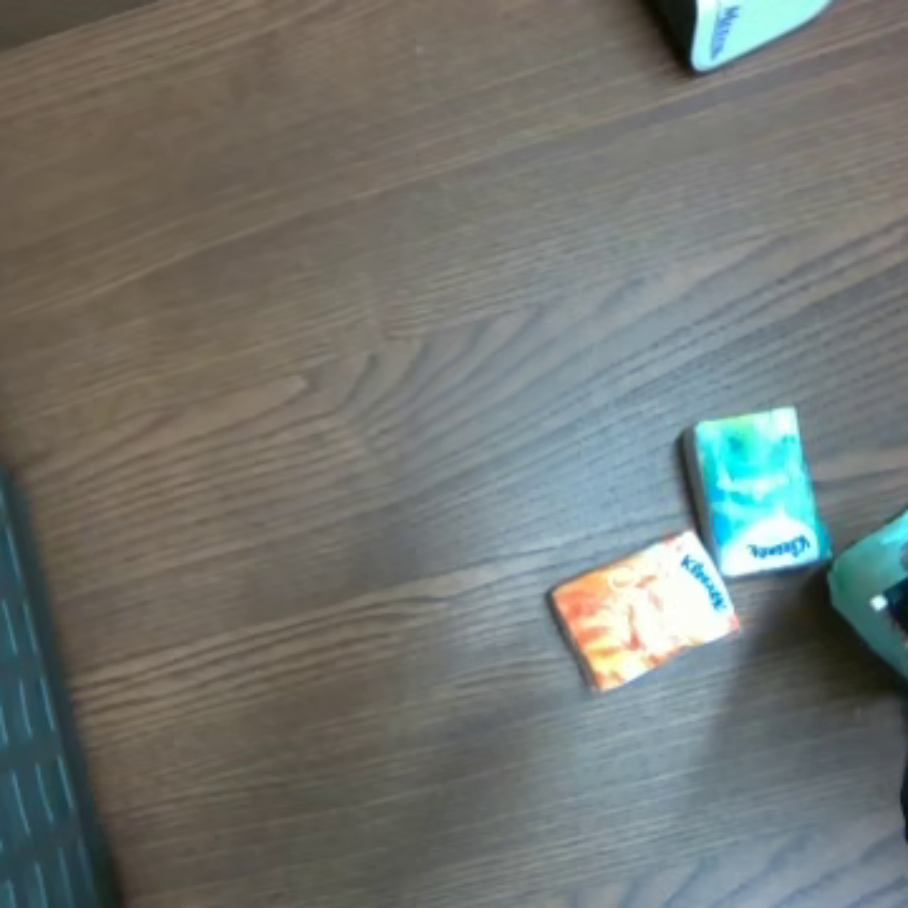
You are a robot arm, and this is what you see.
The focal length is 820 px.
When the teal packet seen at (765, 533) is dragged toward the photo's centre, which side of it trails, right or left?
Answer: Right
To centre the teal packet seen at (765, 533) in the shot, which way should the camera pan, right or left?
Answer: Right
